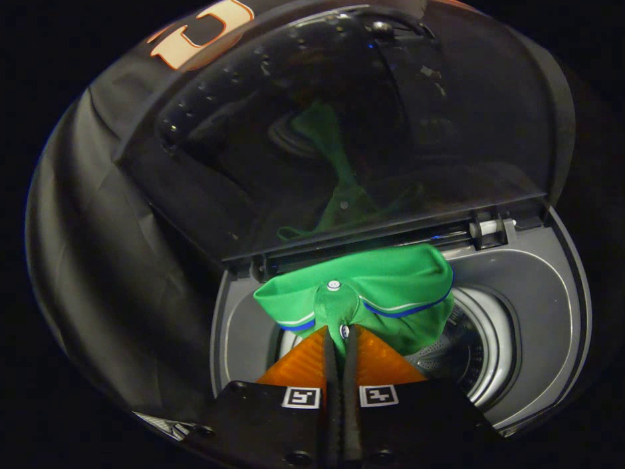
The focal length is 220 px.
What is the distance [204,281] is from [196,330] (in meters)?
0.191

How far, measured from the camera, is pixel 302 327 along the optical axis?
0.150m

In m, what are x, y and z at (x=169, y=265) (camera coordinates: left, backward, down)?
(0.422, -0.535, 0.095)

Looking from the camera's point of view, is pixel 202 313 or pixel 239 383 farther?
pixel 202 313

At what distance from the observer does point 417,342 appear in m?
0.125

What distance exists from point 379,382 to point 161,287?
0.655 m

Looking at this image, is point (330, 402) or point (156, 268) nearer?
point (330, 402)

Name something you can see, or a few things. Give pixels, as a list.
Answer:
- green polo shirt [375,294]
- grey top-loading washing machine [541,287]

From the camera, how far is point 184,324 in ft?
1.764

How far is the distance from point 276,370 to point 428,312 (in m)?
0.107

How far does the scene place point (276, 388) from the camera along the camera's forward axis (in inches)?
2.49

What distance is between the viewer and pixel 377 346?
10.4 cm

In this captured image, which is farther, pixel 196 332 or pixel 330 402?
pixel 196 332

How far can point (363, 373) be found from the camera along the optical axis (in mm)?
80

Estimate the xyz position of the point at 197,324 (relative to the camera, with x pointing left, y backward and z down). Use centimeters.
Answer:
(38.4, -57.6, 32.3)

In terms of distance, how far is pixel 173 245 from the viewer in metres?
0.548

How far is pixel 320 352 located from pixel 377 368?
0.035 meters

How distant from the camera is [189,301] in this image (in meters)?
0.576
